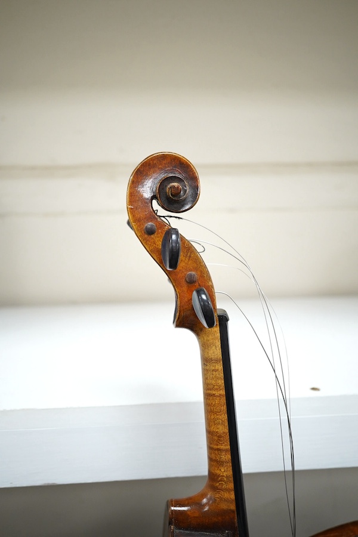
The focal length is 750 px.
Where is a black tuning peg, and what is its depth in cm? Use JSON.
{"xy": [170, 248], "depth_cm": 45.9}
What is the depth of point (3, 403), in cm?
54.7
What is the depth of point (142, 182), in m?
0.48
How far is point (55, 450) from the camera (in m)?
0.54
